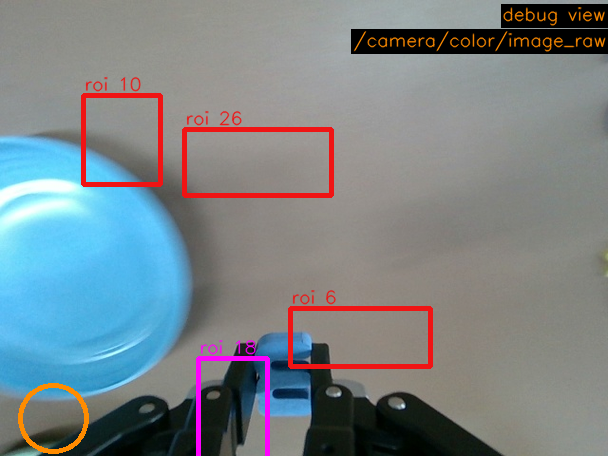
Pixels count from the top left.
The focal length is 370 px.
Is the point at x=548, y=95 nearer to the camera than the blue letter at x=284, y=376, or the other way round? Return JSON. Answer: {"answer": "blue letter at x=284, y=376"}
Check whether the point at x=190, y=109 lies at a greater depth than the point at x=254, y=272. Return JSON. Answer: {"answer": false}
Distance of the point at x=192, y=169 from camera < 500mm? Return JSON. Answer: {"answer": true}
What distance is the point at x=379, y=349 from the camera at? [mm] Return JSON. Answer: {"answer_mm": 325}
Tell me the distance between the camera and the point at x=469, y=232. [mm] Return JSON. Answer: {"answer_mm": 298}
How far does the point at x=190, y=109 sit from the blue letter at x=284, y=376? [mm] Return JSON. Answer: {"answer_mm": 193}
